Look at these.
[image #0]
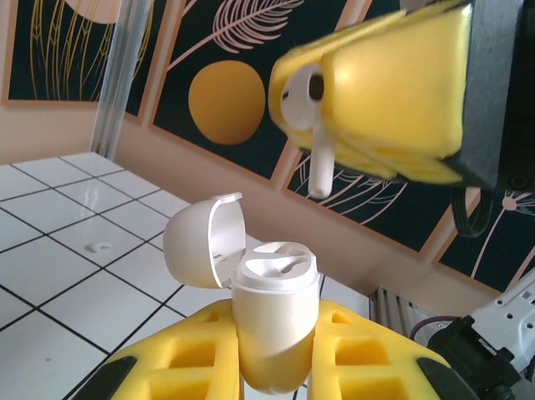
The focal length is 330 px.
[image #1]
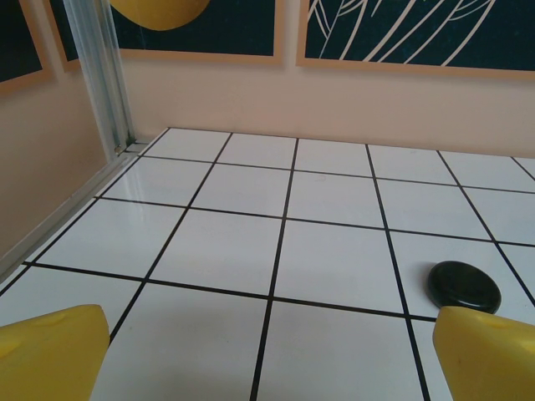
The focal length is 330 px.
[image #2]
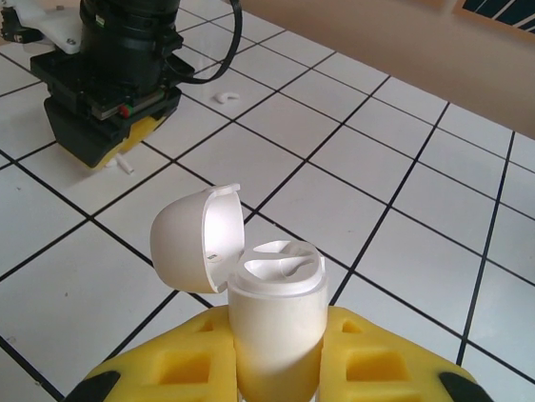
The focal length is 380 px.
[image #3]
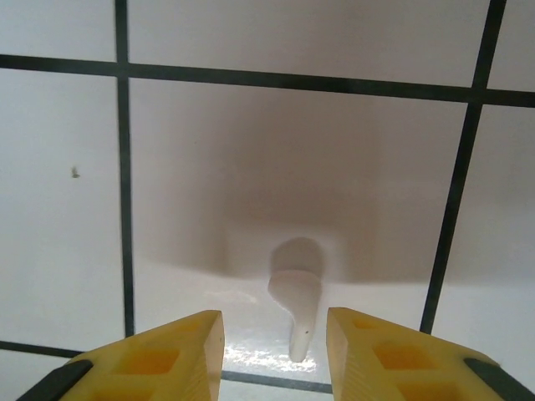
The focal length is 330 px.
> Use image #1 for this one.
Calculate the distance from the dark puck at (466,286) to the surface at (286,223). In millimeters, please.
158
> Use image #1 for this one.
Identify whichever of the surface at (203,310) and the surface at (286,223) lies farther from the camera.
surface at (286,223)
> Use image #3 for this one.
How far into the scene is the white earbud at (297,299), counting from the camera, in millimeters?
108
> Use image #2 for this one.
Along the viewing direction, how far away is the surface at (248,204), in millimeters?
354
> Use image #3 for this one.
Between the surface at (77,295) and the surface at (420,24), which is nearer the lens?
surface at (420,24)
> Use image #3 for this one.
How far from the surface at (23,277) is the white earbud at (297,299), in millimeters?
97
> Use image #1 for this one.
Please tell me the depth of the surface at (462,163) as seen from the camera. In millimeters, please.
438
